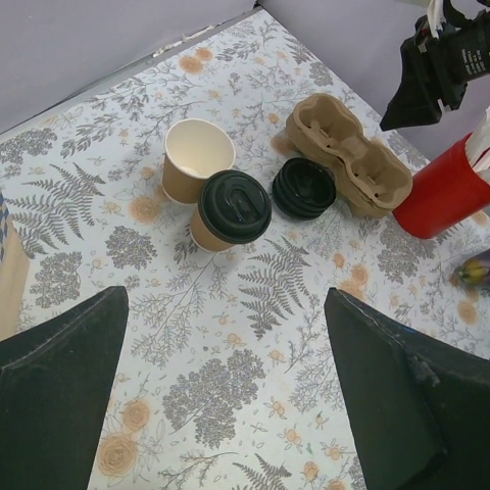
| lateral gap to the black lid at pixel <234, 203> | 0.5 cm to the right |
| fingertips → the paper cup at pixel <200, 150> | 37.5 cm |
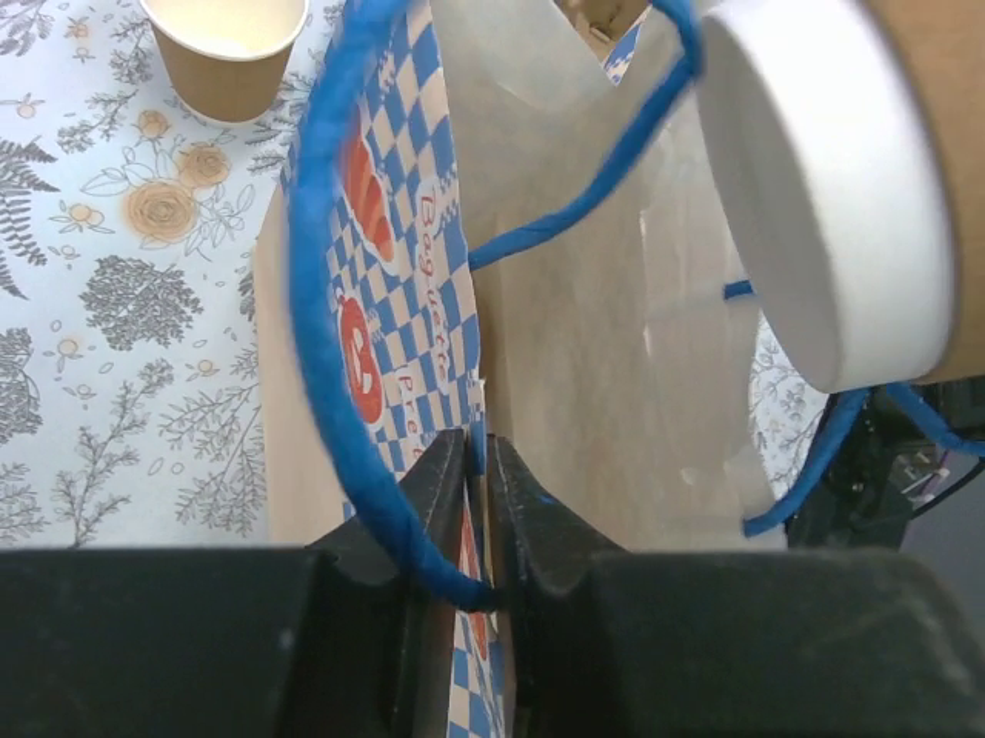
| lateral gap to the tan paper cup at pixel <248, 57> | 12.2 cm to the left |
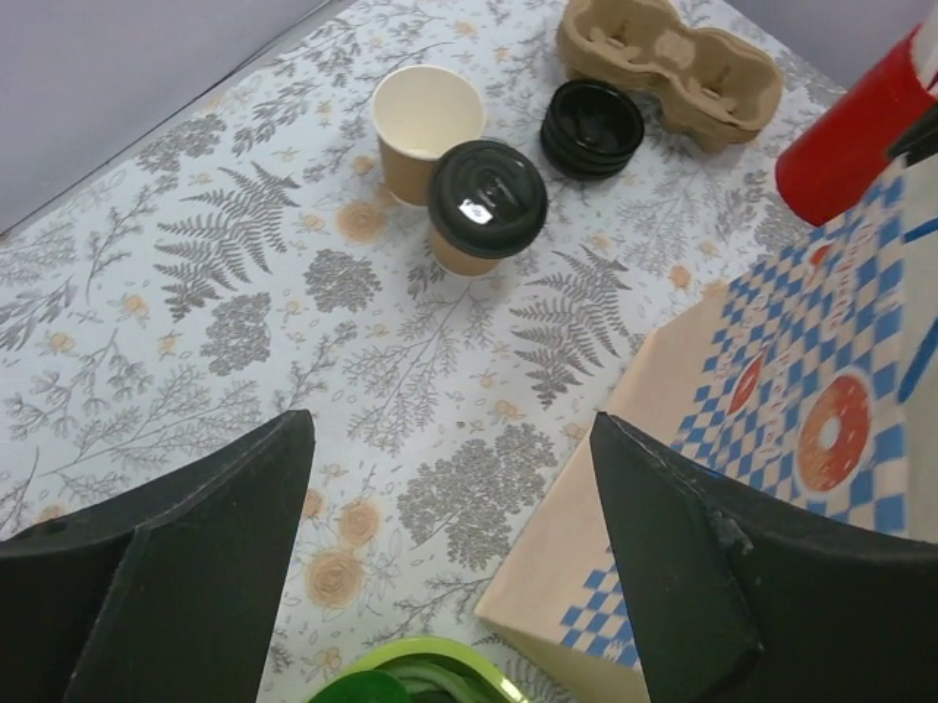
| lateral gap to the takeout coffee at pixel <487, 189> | 2.0 cm to the right |
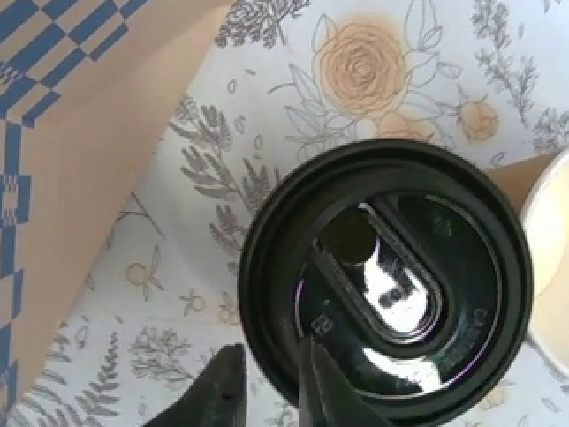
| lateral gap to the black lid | 3.1 cm to the right |
